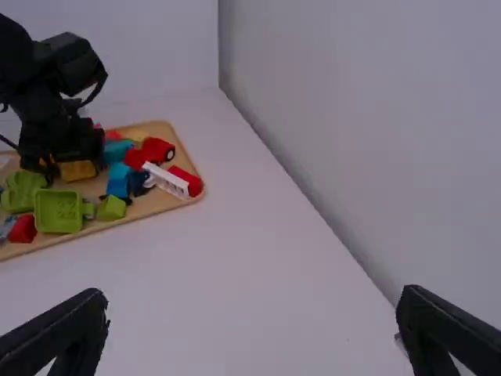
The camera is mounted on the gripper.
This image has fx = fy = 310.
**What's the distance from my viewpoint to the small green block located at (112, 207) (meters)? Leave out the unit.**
0.487

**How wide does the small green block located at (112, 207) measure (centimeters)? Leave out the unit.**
4.4

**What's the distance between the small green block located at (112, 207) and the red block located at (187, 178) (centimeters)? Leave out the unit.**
13.0

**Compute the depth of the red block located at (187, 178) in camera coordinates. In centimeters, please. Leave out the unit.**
53.7

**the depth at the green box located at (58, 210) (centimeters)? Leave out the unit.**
47.1

